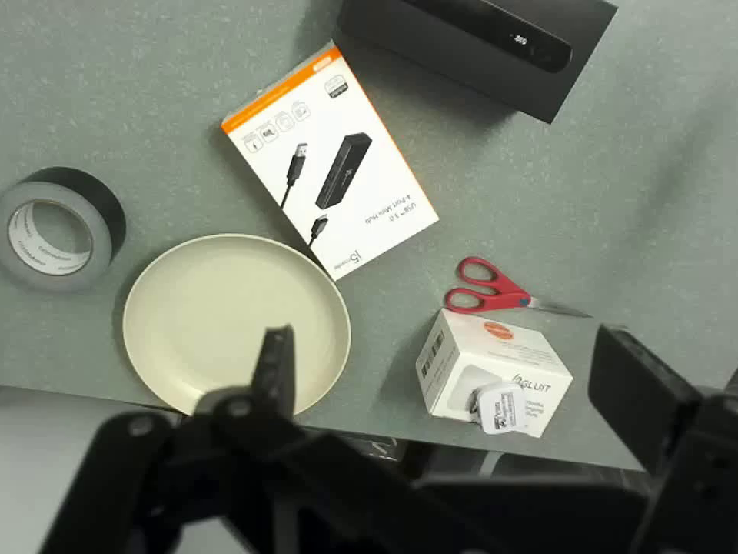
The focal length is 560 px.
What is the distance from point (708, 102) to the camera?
1.935ft

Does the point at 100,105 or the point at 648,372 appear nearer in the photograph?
the point at 648,372

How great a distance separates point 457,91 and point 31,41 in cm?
40.0

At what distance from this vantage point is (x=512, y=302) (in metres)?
0.669

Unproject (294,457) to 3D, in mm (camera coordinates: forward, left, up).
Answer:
(92, 12, -30)

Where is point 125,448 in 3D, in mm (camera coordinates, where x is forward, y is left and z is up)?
(99, 44, -31)

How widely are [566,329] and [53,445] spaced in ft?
2.699

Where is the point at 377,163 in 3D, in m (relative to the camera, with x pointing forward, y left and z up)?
(0.536, -0.007, 0.107)

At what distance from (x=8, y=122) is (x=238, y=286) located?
0.276 meters

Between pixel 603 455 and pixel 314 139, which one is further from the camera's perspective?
pixel 603 455

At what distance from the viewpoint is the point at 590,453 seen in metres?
0.799

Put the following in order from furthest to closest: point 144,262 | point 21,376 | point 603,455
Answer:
point 603,455 > point 21,376 > point 144,262

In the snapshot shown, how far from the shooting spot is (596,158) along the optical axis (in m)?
0.605

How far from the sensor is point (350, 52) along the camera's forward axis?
53.2 centimetres

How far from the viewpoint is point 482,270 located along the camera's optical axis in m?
0.649

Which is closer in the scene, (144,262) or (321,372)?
(144,262)

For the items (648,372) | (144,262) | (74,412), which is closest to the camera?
(648,372)

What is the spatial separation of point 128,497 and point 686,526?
8.1 cm

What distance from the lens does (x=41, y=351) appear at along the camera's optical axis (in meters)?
0.644

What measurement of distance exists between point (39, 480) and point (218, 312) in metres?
0.484

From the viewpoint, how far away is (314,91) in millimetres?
503

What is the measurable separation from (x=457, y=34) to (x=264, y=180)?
21.2 cm

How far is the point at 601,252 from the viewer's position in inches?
25.80
